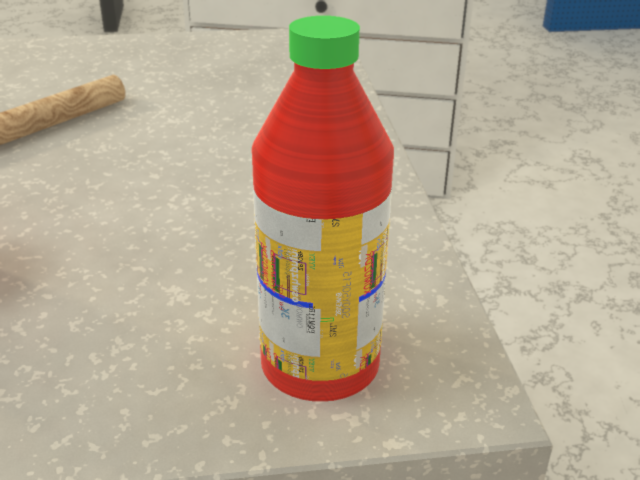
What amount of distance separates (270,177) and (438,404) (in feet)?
0.50

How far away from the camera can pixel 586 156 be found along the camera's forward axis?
7.112 ft

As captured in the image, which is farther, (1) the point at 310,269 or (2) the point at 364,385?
(2) the point at 364,385

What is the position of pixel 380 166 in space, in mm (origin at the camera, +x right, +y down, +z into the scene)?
(27, -32, 343)

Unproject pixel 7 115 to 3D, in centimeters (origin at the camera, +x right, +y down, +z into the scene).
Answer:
(-25.6, -10.2, 63.7)

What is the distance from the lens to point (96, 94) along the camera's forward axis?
0.69 m

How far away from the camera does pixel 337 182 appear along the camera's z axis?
1.094 feet

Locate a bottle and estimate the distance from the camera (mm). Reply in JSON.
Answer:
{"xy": [322, 220], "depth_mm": 343}

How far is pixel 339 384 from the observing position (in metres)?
0.40

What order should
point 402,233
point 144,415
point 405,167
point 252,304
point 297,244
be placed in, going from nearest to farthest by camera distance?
1. point 297,244
2. point 144,415
3. point 252,304
4. point 402,233
5. point 405,167

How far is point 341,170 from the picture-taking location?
1.093 feet

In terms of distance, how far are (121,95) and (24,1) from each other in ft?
9.72

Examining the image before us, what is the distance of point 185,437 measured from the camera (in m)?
0.38

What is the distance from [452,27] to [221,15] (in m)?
0.53

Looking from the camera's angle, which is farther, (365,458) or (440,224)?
(440,224)

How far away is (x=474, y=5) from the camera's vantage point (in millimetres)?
3334

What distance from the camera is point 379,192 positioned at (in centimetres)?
35.0

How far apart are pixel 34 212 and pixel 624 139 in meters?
2.04
